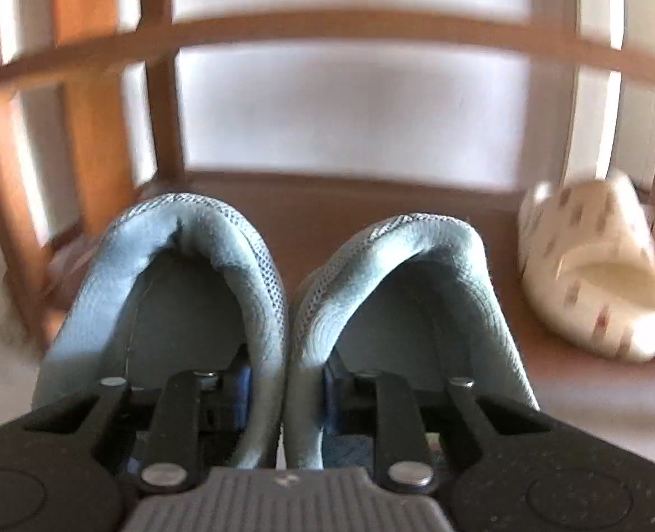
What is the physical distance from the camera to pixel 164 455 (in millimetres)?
64

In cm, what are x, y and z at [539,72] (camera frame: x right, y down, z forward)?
(23.9, -21.1, 38.2)

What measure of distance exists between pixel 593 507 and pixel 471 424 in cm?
3.1

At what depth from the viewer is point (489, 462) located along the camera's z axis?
6.3 cm

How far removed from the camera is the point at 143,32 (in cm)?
19.9

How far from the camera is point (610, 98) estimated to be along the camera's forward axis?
1.164 feet

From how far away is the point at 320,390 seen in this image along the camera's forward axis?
0.109m

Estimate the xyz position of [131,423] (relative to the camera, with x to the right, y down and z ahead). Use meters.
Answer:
(-0.042, 0.035, 0.078)

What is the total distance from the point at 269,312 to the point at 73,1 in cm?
40.9

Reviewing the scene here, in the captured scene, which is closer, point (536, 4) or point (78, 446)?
point (78, 446)

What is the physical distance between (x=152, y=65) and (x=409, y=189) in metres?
0.371

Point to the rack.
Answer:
(353, 29)

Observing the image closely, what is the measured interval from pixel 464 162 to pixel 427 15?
1.008ft

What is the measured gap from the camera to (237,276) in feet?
0.345

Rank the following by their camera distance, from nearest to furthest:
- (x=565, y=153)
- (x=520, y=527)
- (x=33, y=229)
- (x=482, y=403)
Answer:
(x=520, y=527) < (x=482, y=403) < (x=33, y=229) < (x=565, y=153)

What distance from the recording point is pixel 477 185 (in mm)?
465

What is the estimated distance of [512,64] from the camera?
1.270 ft

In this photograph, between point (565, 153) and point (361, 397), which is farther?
point (565, 153)
